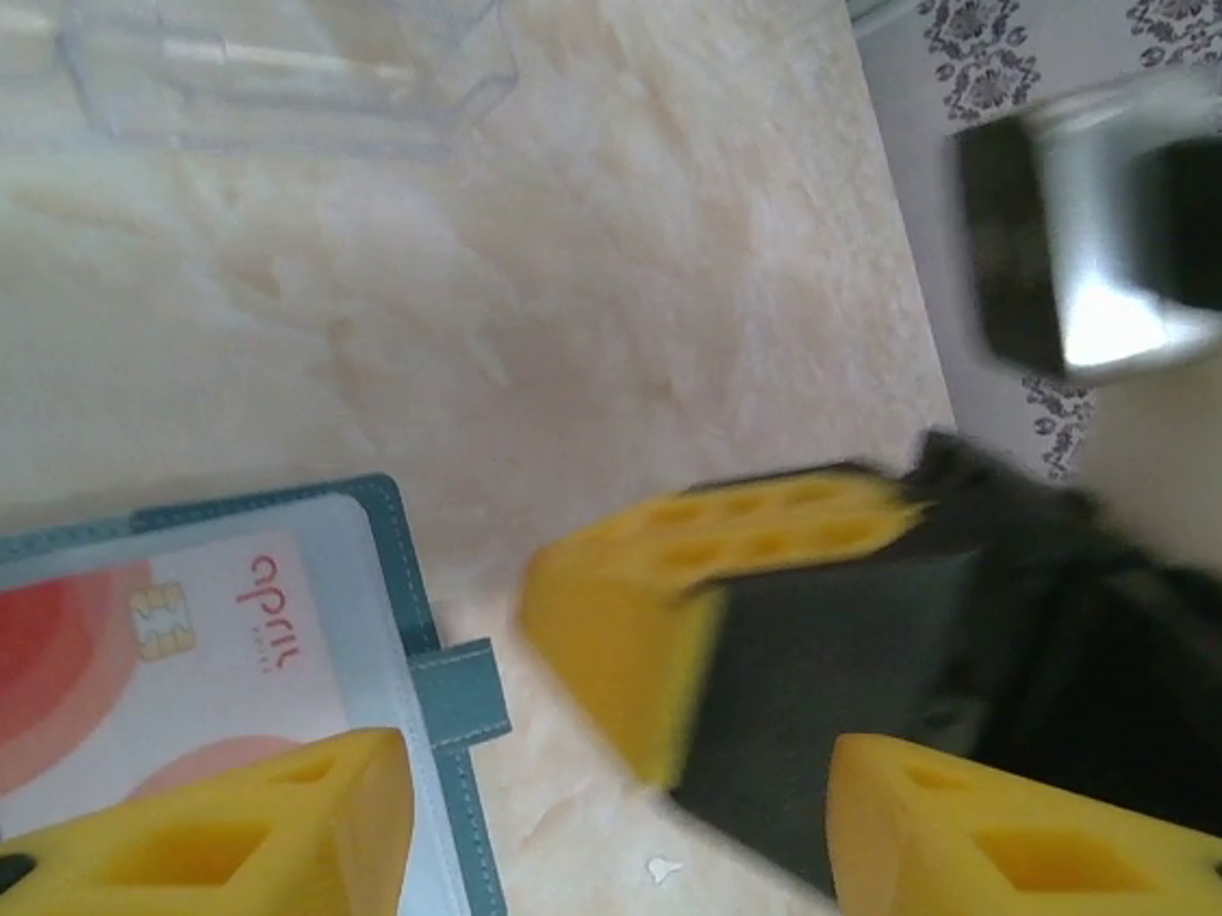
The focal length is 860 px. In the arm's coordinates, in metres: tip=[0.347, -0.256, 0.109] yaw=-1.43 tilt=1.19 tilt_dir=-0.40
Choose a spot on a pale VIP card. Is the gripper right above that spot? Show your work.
Pale VIP card: pixel (142, 678)
Spot straight below the gripper: (186, 809)
Gap right in the picture ≈ -0.019 m
Gap up in the picture ≈ 0.017 m
Picture right, in the arm's axes = (cos(yaw), sin(yaw)) = (cos(-1.43), sin(-1.43)) = (0.140, -0.990)
Picture up, in the arm's axes = (-sin(yaw), cos(yaw)) = (0.990, 0.140)
Move = gap right * picture right + gap up * picture up = -0.019 * (0.140, -0.990) + 0.017 * (0.990, 0.140) = (0.014, 0.021) m
Goal = tip + move = (0.347, -0.256) + (0.014, 0.021) = (0.361, -0.235) m
Length of the move = sqrt(0.014^2 + 0.021^2) = 0.025 m
Lined up (within 0.02 m)? 0.025 >= 0.02, so no
